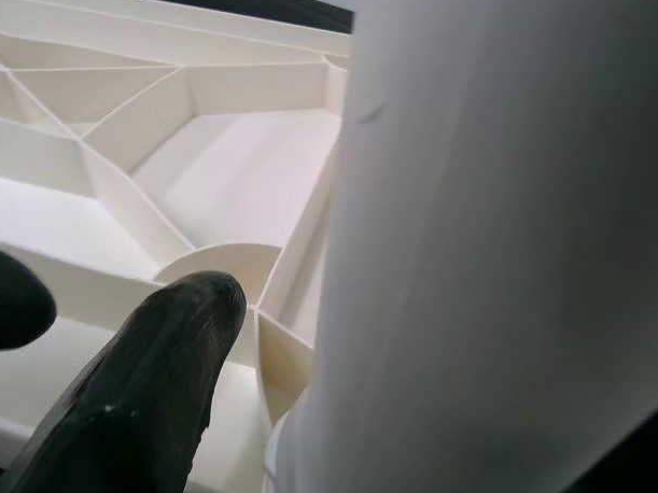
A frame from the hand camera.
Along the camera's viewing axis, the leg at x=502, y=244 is 0.054m out.
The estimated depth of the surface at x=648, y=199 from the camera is 0.049m.
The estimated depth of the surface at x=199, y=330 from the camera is 0.074m.
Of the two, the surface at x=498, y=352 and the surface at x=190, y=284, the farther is the surface at x=190, y=284.
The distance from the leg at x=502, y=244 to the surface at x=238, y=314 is 0.056m.
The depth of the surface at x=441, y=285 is 0.058m.
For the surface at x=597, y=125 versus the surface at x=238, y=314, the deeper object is the surface at x=238, y=314.
